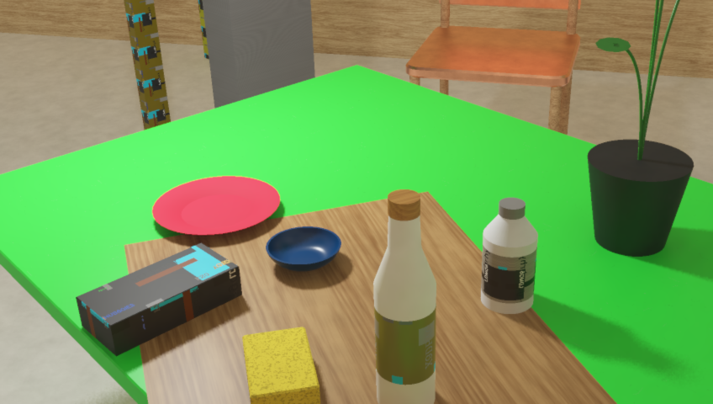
width of the bottle at (509, 259) in inches? -> Roughly 2.4 in.
What is the true length of the bottle at (509, 259), not its size in pixels in inches? -> Roughly 5.4 in.
Tell me the distance between the camera and the box at (158, 298). [inches] -> Roughly 39.0 in.
How long is it, the box at (158, 298) in inches? -> Roughly 7.4 in.
How far is the bowl at (303, 247) from where the picture was taken in inches? -> Roughly 45.5 in.
Tell me the distance from the viewpoint to the bottle at (509, 259). [inches] -> Roughly 38.5 in.
